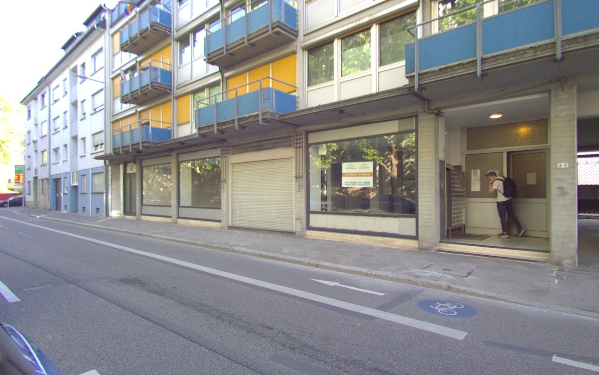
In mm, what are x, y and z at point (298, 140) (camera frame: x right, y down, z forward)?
(-55, -1464, 10469)

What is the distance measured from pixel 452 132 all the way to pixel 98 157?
64.1 ft

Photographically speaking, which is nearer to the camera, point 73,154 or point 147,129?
point 147,129

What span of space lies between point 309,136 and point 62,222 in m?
18.1

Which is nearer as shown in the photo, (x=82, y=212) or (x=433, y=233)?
(x=433, y=233)

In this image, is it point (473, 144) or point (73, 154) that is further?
point (73, 154)

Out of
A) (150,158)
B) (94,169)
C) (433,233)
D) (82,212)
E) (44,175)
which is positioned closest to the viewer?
(433,233)

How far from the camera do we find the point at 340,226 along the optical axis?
9674 mm

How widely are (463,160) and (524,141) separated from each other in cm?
151

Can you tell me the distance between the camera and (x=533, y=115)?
28.0 ft

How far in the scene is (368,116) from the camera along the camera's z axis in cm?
899

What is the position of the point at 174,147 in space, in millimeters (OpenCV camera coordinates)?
(-5834, -1800, 15002)

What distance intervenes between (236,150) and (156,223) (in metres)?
6.95

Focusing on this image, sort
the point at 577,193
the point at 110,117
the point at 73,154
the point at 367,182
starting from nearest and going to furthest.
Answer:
1. the point at 577,193
2. the point at 367,182
3. the point at 110,117
4. the point at 73,154

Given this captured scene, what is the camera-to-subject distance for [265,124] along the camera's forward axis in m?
9.82

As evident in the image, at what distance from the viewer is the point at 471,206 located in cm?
961

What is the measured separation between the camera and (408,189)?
17066mm

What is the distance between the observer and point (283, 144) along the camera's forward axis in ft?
36.5

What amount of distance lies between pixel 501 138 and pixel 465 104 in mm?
2286

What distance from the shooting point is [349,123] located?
9.39 metres

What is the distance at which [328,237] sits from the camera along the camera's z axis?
9.87 meters

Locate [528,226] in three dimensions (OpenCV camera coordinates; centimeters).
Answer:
(615, 101, 892)

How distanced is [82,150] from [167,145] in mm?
15425
